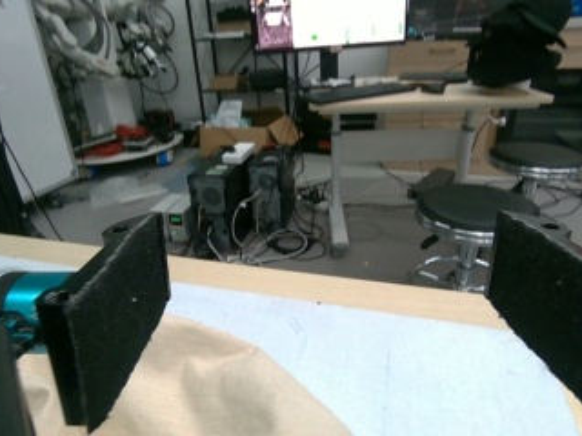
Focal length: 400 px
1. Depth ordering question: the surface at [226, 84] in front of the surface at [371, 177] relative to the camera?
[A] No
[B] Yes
A
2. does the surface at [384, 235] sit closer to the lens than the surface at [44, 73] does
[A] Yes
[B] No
A
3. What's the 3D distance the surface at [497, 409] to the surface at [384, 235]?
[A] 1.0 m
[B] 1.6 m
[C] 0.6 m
B
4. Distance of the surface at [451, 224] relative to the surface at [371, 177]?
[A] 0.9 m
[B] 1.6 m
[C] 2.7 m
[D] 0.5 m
B
